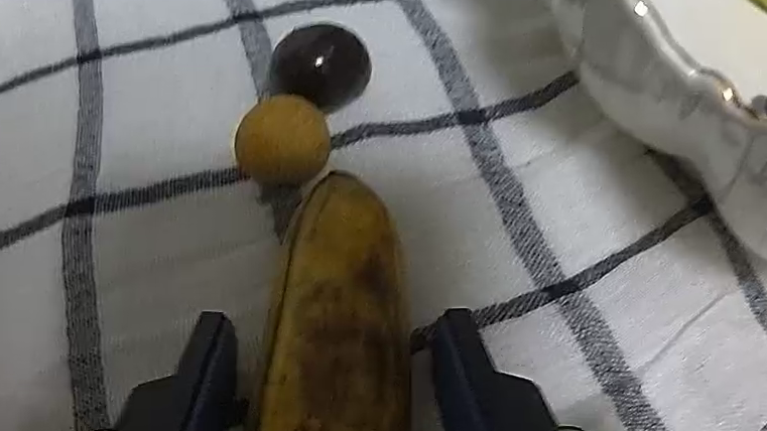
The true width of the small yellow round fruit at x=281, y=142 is 0.02 meters.
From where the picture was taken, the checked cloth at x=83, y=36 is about 0.20 meters away.
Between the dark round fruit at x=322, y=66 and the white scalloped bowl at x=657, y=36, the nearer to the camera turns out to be the white scalloped bowl.
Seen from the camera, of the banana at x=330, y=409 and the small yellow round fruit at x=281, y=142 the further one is the small yellow round fruit.
